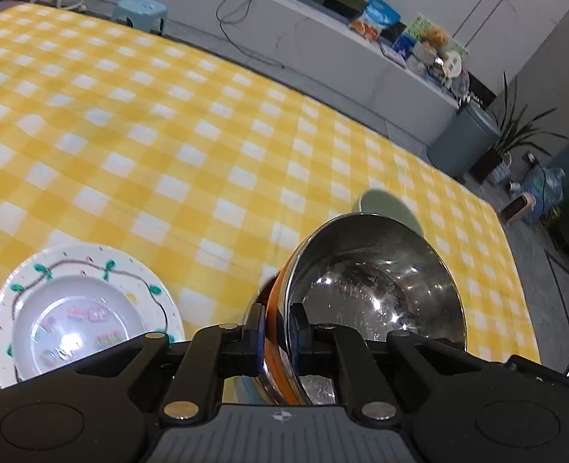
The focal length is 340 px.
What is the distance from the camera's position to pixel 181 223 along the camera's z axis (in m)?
0.294

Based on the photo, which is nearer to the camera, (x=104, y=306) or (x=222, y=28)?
(x=104, y=306)

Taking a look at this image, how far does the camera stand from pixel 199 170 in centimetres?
34.1

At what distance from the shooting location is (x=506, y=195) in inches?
77.62

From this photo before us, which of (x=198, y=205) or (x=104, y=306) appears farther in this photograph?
(x=198, y=205)

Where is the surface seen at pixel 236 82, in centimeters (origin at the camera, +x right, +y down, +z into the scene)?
(-7.4, -22.9, 47.7)

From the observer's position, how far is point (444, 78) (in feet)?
5.012

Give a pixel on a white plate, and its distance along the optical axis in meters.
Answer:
(68, 264), 0.207 meters

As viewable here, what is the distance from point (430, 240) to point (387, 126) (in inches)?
52.11

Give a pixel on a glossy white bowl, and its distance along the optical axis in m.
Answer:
(76, 328), 0.188 m

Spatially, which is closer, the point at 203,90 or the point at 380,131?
the point at 203,90

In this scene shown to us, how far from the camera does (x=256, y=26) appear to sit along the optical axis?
1.381 meters

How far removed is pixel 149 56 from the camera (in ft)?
1.407

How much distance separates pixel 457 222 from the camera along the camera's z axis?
533mm

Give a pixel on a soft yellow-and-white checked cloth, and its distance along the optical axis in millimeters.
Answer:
[144,147], 325 millimeters

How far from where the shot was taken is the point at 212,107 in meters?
0.413

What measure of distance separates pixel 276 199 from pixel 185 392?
31.0 centimetres

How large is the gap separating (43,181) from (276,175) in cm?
25.6

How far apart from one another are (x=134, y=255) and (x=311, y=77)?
1541mm

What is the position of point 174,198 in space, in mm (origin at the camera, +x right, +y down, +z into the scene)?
(-105, -31, 306)
